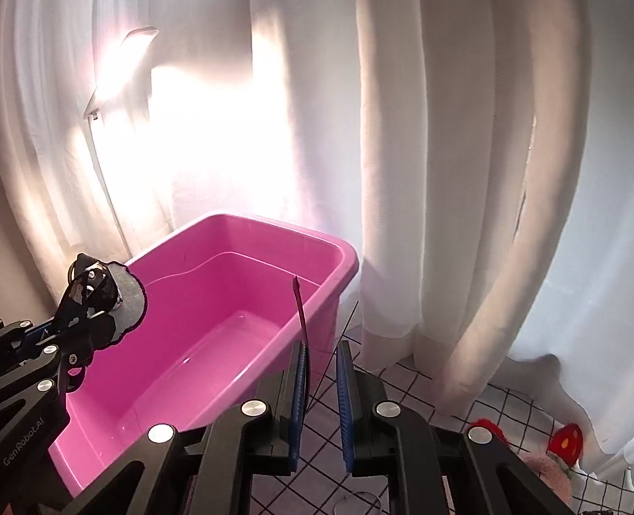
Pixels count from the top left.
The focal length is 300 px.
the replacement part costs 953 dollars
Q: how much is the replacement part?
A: 953 dollars
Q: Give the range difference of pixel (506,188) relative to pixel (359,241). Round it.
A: -13 centimeters
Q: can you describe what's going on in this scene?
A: a robot gripper with black fingers is pointing towards a big pink plastic tub, with another black robot arm at the left. pale curtains hang all around and a bright lamp shines at the upper left. the floor has a white and black grid pattern, with some red and pink things lying at the lower right.
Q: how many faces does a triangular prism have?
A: a triangular prism has five faces.
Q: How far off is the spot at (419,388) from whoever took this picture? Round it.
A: 35 centimeters
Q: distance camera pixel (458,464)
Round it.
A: 6 centimeters
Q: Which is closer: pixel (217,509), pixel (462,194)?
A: Pixel (217,509)
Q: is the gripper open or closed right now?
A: it's open, with a gap between the two fingers.
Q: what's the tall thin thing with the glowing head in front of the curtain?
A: a lamp
